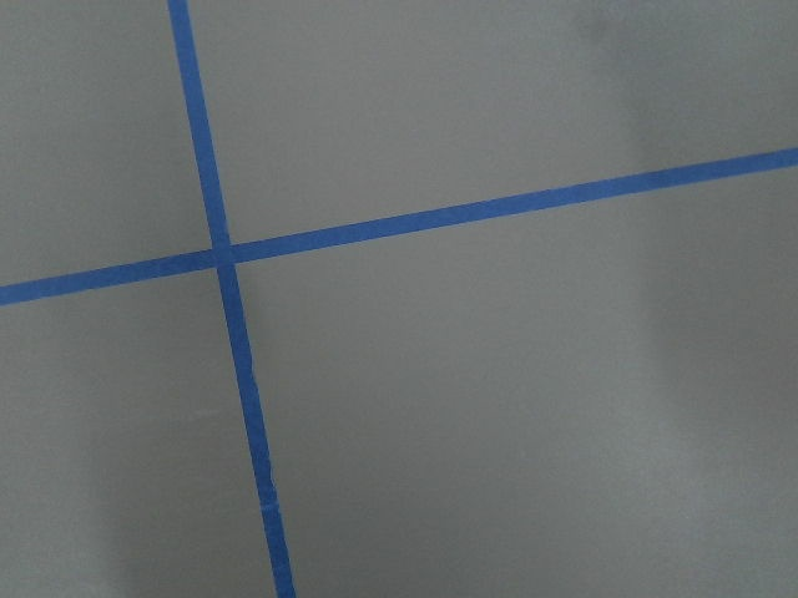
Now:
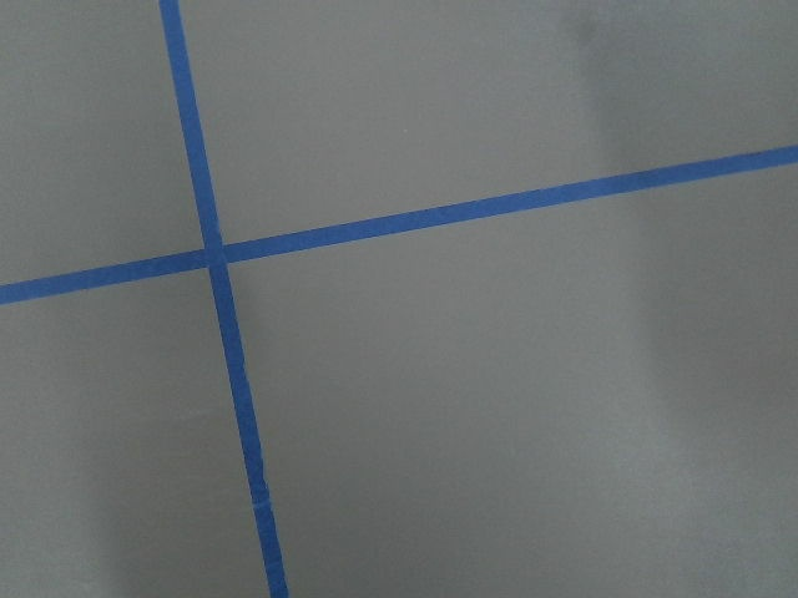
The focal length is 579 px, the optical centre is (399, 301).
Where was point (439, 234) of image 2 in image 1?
[449, 235]
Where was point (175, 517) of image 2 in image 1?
[182, 519]
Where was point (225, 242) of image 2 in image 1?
[233, 242]
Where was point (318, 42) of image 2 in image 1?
[327, 41]
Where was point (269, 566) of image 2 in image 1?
[277, 568]
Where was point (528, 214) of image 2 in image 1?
[538, 215]
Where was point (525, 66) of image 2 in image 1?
[536, 65]
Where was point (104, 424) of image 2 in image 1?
[111, 425]
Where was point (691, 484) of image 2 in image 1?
[702, 487]
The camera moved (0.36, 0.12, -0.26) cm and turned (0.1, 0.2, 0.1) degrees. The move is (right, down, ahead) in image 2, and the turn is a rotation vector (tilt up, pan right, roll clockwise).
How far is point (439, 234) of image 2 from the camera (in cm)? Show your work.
Match in image 1: (449, 235)
Lens distortion: small
With the camera's turn undone = (449, 235) rotated by (-0.1, -0.2, -0.1) degrees = (447, 236)
Shift in x = 447 - 439 = 8 px, too small to triangulate
Depth by eye ~ 32.0 cm
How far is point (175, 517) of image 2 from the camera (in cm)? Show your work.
Match in image 1: (182, 519)
Lens distortion: small
With the camera's turn undone = (182, 519) rotated by (-0.1, -0.2, -0.1) degrees = (180, 521)
Shift in x = 180 - 175 = 5 px, too small to triangulate
Depth by eye ~ 31.5 cm
